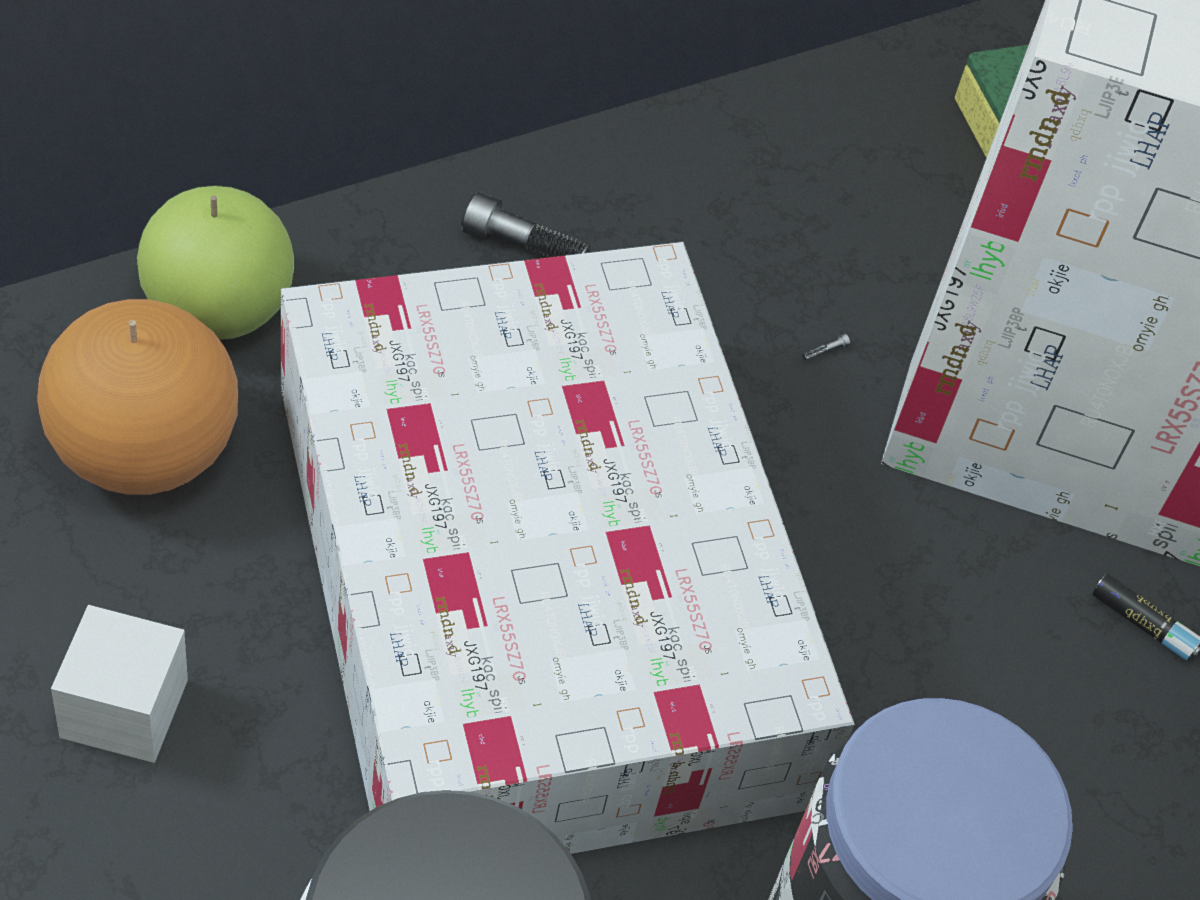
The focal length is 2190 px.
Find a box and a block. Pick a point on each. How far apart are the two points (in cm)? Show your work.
Box: at (555, 547), depth ~ 76.6 cm
Block: at (120, 683), depth ~ 74.8 cm
Offset in the image plane ~ 15.5 cm
Depth offset = 76.6 - 74.8 = 1.8 cm
Straight-line distance = sqrt(offset in the image plane**2 + depth offset**2) = sqrt(15.5**2 + 1.8**2) = 15.6 cm
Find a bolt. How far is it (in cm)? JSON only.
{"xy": [840, 341], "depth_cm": 91.5}
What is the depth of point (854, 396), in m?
0.904
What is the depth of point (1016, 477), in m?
0.865
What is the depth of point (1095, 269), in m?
0.766
